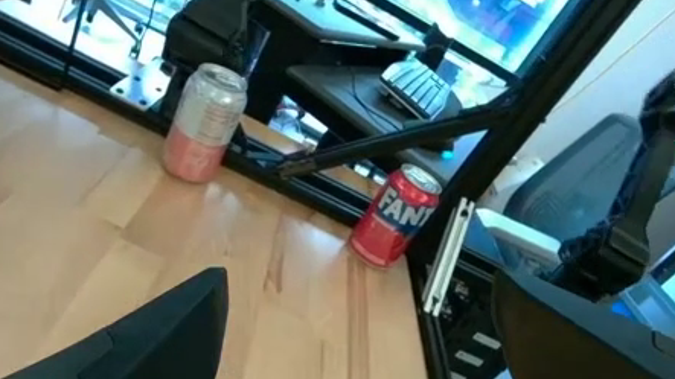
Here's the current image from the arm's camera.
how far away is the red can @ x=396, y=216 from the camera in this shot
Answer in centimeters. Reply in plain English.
The depth at the red can @ x=396, y=216 is 56.5cm.
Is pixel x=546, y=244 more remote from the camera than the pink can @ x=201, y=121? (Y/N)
Y
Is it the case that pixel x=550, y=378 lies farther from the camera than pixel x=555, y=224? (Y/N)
N
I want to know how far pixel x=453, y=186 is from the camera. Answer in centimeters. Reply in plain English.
The distance between the lens and pixel x=453, y=186 is 63.8cm.
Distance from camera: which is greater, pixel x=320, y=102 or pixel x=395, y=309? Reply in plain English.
Between pixel x=320, y=102 and pixel x=395, y=309, the more distant from the lens is pixel x=320, y=102.
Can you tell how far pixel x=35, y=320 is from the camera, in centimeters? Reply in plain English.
From the lens, pixel x=35, y=320 is about 32.4cm away.
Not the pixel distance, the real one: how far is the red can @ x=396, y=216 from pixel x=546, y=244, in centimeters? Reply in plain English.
Taking depth into account, the red can @ x=396, y=216 and pixel x=546, y=244 are 84.6cm apart.
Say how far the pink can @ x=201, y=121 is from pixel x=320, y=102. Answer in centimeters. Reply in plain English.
Taking depth into account, the pink can @ x=201, y=121 and pixel x=320, y=102 are 37.4cm apart.
